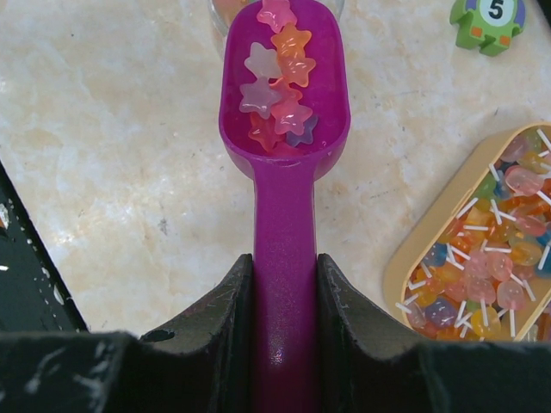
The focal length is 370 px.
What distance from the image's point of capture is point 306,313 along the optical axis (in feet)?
0.392

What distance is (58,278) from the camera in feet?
0.883

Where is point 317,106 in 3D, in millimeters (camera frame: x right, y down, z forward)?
(20, -47, 176)

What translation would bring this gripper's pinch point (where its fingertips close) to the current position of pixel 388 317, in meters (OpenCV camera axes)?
(0.021, 0.004, -0.065)

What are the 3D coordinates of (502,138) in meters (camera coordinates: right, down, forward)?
(0.168, -0.050, 0.264)

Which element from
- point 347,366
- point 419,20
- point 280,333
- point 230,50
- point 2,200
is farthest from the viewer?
point 419,20

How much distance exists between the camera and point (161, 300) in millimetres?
277

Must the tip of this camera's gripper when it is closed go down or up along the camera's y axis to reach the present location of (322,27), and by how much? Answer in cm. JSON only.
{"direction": "up", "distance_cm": 11.4}

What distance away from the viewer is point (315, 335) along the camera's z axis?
0.385 feet

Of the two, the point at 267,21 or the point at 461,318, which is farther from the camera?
the point at 461,318

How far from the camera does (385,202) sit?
29.2cm

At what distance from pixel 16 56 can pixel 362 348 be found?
304 millimetres

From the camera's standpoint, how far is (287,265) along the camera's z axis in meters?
0.127

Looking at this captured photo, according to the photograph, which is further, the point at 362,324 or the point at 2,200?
the point at 2,200

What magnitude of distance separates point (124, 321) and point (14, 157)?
13.6 cm

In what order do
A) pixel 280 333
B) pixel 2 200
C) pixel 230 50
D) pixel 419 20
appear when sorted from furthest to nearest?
pixel 419 20 > pixel 2 200 > pixel 230 50 > pixel 280 333

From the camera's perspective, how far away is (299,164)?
0.473ft

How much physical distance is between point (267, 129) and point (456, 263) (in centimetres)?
19.1

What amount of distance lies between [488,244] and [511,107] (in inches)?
4.68

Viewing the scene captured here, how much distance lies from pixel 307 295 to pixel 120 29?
0.795 feet

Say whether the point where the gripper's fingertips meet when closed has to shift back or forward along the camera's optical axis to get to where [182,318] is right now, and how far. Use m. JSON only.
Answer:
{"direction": "back", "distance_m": 0.064}

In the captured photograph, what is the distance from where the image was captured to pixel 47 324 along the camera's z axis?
268 millimetres

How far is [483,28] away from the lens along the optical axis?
0.276m

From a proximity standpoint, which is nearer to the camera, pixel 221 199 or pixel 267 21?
pixel 267 21

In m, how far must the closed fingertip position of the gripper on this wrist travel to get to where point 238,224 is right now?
0.137

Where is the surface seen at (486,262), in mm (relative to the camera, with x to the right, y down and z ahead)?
(165, 44, 279)

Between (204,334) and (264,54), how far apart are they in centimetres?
15.4
